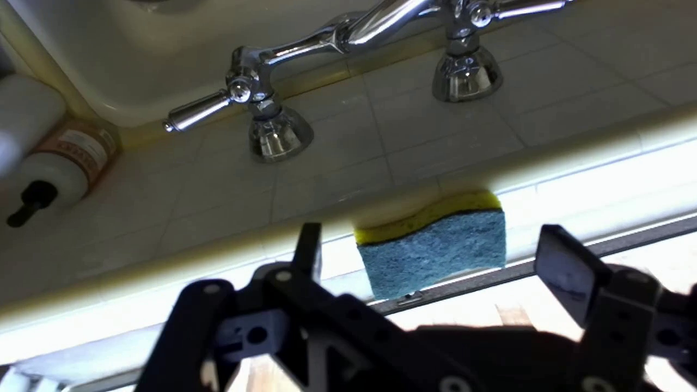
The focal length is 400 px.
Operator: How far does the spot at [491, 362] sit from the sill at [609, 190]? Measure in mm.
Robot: They're about 296 mm apart.
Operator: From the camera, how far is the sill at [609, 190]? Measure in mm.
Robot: Approximately 320 mm.
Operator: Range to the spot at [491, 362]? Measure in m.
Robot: Somewhere near 0.09 m.
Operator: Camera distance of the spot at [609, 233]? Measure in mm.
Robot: The camera is 392 mm from the spot at [609, 233].
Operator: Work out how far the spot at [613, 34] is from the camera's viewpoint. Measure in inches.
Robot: Close to 16 in.
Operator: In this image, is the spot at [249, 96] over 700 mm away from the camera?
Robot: No
